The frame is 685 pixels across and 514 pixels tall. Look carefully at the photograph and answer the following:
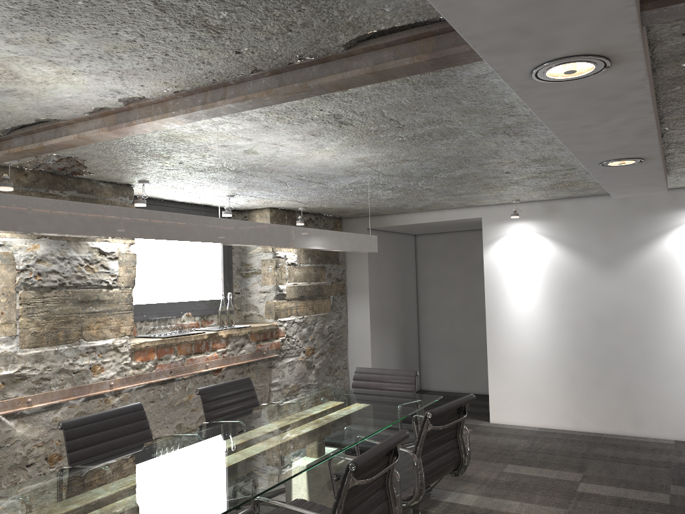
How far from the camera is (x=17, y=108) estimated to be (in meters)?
2.29

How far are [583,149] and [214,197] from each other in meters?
2.96

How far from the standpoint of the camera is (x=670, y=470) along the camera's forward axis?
4.31 metres

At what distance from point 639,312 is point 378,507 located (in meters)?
3.81

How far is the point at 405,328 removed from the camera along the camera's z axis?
734 centimetres

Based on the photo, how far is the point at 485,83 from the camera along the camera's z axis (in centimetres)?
217

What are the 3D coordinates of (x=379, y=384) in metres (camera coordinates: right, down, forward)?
(0.25, 0.86, 4.02)

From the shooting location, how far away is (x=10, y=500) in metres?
2.10

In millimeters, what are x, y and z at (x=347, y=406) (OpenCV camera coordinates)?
(29, 877, 3479)

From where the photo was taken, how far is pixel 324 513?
2541 mm

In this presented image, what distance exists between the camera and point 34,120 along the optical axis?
248cm

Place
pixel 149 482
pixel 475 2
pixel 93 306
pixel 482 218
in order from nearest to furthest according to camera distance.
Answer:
pixel 475 2
pixel 149 482
pixel 93 306
pixel 482 218

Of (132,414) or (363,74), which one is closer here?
(363,74)

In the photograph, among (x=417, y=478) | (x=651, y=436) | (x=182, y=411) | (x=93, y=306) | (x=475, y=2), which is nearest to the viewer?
(x=475, y=2)

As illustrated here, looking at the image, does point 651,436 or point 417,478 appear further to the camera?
point 651,436

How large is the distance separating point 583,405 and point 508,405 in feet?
2.27

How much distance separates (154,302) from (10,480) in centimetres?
173

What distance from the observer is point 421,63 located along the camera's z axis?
5.55 feet

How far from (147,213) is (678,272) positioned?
15.1 feet

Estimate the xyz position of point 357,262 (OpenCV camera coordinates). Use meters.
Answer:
(0.17, 0.06, 6.61)

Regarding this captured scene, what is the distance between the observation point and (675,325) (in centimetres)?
507

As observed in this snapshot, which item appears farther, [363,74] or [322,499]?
[322,499]

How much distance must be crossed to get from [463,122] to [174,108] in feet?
4.20
